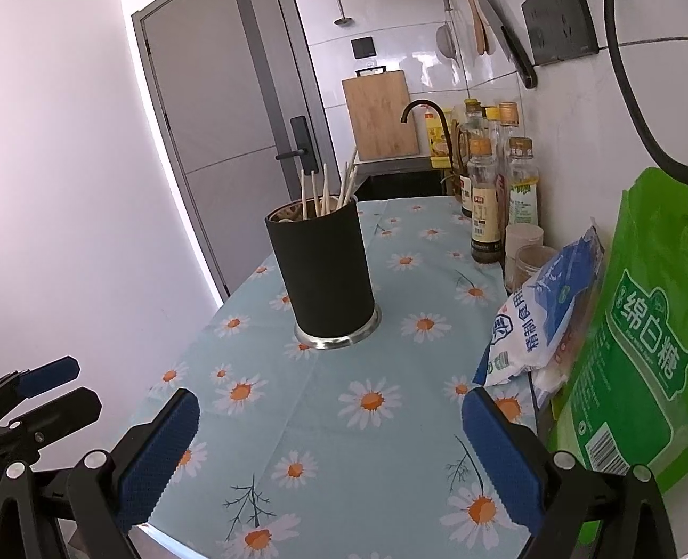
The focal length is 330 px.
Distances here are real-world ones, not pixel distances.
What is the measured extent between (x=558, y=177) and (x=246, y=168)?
1.453 metres

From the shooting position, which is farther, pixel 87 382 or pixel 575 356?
pixel 87 382

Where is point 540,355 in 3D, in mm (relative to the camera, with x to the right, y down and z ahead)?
(181, 66, 255)

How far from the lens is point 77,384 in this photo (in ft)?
3.421

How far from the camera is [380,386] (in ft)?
1.067

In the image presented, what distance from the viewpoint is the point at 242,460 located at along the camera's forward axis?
0.876ft

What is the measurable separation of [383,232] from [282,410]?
469 mm

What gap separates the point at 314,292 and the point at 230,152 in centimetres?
139.1

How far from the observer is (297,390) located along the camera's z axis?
342mm

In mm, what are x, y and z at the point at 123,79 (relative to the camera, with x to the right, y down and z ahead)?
(-1146, -1104, 1199)

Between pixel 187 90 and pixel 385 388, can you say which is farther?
pixel 187 90

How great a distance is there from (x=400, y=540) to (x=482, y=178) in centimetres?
46.8

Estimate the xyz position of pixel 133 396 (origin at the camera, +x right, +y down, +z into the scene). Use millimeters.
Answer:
(-1079, 585, 1347)

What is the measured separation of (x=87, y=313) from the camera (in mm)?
1136

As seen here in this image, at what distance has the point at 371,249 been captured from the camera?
629mm

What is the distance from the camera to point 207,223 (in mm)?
1721

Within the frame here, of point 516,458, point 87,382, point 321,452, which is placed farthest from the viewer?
point 87,382

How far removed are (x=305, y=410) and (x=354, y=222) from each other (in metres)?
0.209

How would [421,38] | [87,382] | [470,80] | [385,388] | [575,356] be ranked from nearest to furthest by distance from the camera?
[575,356] < [385,388] < [470,80] < [421,38] < [87,382]

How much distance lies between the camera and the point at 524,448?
0.067 metres

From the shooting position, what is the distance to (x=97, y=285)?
1.198m

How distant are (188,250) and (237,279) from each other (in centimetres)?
34.9

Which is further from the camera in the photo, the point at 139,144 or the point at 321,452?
the point at 139,144
